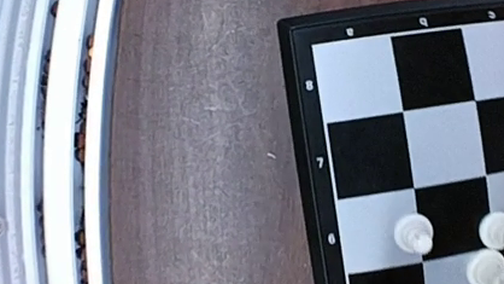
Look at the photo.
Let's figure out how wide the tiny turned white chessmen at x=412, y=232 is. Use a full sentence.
The tiny turned white chessmen at x=412, y=232 is approximately 1.6 cm in width.
